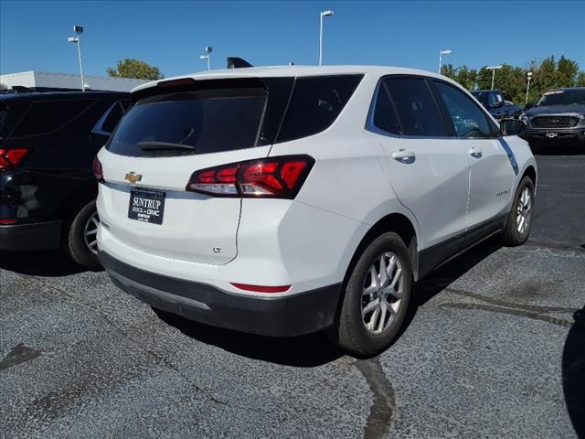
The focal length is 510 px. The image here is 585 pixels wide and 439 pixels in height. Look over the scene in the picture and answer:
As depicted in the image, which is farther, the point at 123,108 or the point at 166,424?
the point at 123,108

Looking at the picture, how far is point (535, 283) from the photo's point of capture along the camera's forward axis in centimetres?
437

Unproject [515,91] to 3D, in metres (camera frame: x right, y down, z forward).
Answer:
(26.19, -15.11, 59.72)

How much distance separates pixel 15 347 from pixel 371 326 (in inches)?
92.8

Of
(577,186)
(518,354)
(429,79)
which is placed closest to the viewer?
(518,354)

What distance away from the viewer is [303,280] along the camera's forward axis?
250 cm

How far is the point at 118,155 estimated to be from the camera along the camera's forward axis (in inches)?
122

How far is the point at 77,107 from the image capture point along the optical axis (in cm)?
483

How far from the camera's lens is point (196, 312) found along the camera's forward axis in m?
2.67

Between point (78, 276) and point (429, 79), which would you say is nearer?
point (429, 79)

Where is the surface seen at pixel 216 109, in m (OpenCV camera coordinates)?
(-0.41, -0.59, 2.70)

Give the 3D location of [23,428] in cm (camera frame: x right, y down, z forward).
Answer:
(-134, 104, 252)

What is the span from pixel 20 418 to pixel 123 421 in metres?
0.55

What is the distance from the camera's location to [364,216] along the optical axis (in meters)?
2.76

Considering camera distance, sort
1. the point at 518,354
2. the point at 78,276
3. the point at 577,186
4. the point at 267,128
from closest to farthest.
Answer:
the point at 267,128 < the point at 518,354 < the point at 78,276 < the point at 577,186

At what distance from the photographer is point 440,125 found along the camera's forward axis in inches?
149

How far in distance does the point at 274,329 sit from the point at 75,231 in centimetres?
282

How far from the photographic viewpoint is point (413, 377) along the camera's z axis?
9.48ft

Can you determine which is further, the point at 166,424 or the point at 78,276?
the point at 78,276

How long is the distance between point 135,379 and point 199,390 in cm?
42

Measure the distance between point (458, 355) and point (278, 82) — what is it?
1956 mm

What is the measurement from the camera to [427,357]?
10.2 ft

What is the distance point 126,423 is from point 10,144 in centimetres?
278
